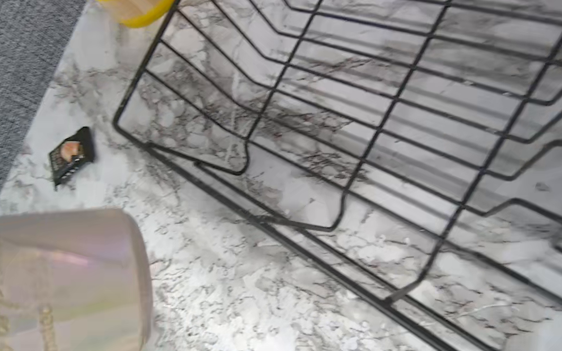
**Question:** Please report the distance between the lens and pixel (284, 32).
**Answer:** 15.8 inches.

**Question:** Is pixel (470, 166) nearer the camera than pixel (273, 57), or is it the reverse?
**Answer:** Pixel (470, 166).

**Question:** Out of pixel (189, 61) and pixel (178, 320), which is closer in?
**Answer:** Pixel (178, 320).

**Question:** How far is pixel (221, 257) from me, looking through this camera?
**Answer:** 13.7 inches.

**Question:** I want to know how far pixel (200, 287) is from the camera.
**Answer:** 13.7 inches.

